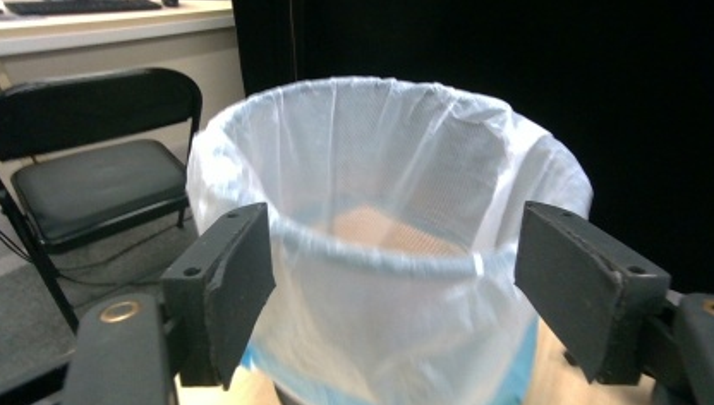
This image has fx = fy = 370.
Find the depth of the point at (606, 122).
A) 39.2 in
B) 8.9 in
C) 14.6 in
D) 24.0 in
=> A)
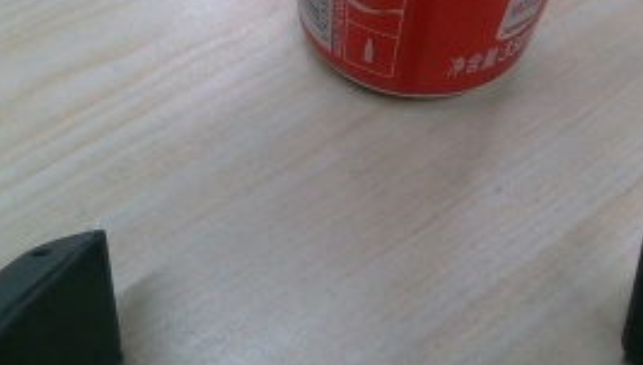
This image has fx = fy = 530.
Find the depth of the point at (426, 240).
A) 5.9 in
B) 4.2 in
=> B)
